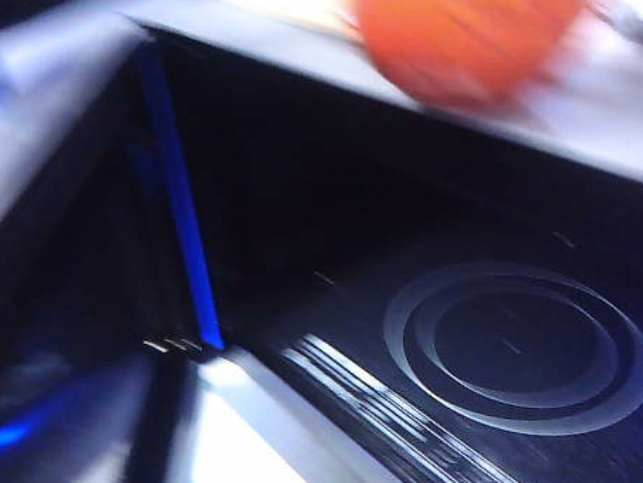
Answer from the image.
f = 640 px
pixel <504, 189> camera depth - 8 in
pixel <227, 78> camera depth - 12 in
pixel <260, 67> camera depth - 11 in
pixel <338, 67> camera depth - 10 in
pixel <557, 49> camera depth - 7 in
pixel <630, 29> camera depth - 10 in
